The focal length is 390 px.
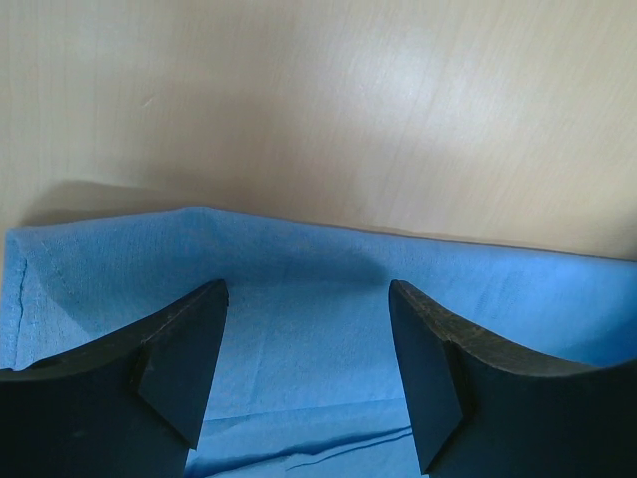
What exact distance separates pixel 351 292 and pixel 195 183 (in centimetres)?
7.3

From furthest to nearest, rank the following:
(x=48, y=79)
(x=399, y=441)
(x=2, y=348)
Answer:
(x=399, y=441) → (x=2, y=348) → (x=48, y=79)

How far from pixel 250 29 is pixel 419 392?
11.3 centimetres

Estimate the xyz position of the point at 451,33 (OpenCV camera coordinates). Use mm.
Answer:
(44, -67, 128)

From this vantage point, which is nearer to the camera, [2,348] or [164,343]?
[164,343]

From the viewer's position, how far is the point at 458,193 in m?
0.155

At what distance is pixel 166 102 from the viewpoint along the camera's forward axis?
0.118m

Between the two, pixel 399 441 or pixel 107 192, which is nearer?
pixel 107 192

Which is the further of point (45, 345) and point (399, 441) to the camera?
point (399, 441)

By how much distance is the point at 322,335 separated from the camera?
164 millimetres

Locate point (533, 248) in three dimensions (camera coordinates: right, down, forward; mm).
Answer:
(99, 4, 179)

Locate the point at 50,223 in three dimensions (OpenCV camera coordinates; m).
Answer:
(-0.087, -0.005, 0.126)

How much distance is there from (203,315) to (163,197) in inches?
1.64

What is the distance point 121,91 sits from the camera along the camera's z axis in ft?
0.375

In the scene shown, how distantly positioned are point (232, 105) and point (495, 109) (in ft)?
0.310

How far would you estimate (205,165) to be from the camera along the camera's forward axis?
129mm

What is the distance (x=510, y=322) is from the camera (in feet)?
0.616

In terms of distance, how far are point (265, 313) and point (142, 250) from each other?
0.051 metres

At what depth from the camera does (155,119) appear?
12.0cm

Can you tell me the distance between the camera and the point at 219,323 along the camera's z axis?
139 millimetres

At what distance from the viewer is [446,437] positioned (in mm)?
82

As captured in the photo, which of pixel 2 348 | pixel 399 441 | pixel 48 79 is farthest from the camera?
pixel 399 441

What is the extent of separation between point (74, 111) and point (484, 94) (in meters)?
0.134
